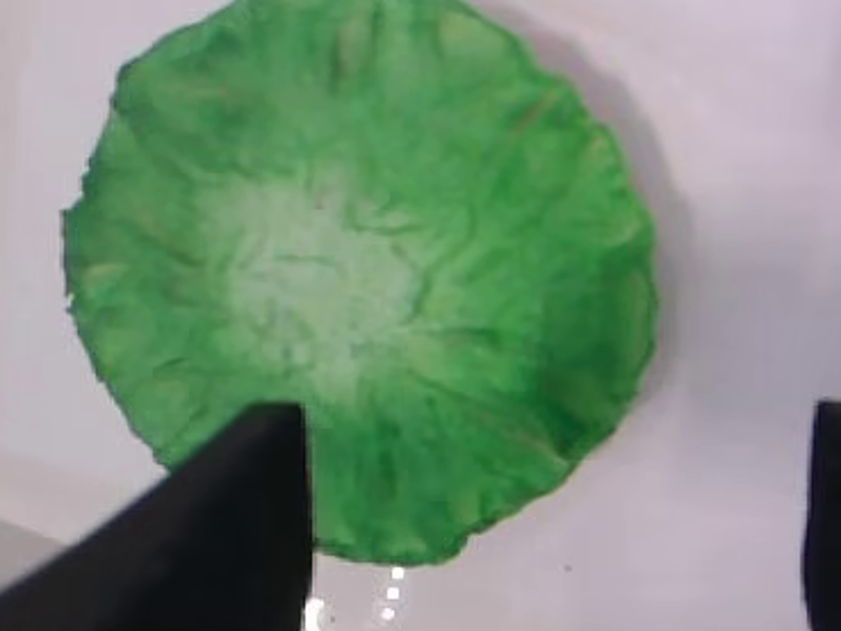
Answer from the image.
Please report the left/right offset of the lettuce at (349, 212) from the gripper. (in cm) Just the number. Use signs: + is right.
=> -4.1
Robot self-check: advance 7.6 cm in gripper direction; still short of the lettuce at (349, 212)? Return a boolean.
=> True
